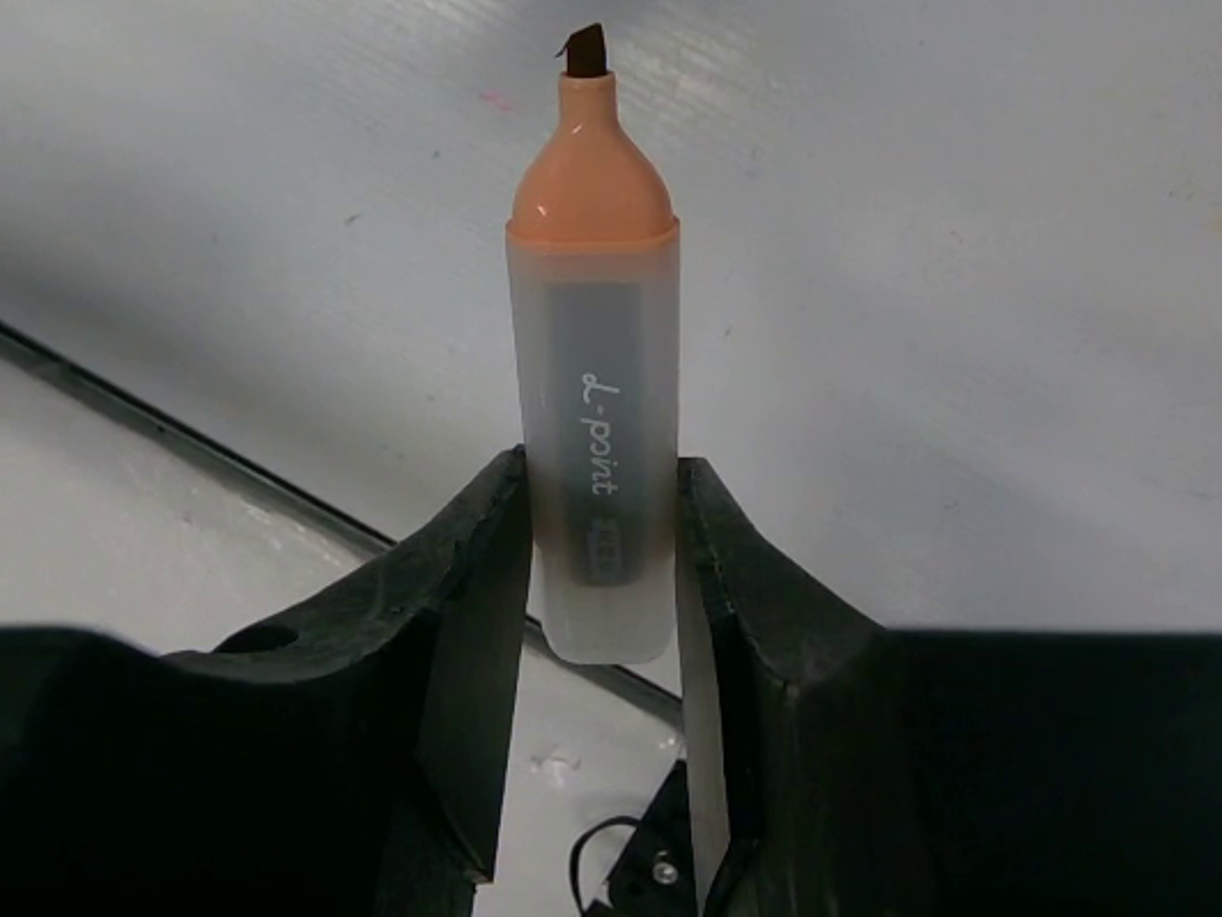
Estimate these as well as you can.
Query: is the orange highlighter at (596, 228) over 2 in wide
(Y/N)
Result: N
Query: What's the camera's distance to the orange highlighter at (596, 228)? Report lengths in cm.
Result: 11.5 cm
